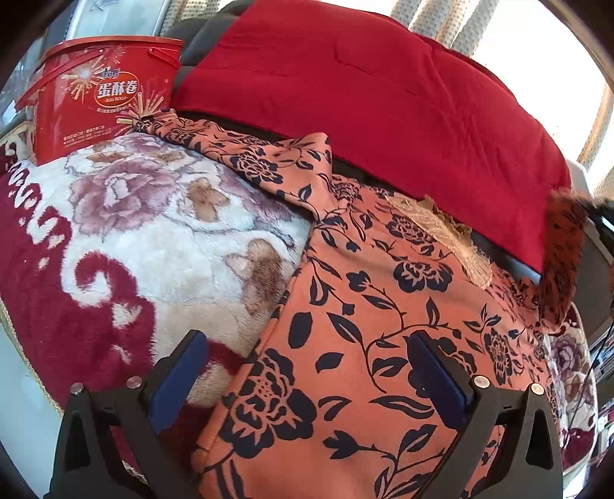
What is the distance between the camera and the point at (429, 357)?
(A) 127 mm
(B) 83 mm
B

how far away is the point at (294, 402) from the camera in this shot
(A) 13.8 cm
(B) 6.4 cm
A

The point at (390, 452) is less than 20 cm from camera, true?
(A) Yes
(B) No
A

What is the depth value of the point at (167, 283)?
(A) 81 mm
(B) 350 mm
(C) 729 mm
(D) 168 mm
D

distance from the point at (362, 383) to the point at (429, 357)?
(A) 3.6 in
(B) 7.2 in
A

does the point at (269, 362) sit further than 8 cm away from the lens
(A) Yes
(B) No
A

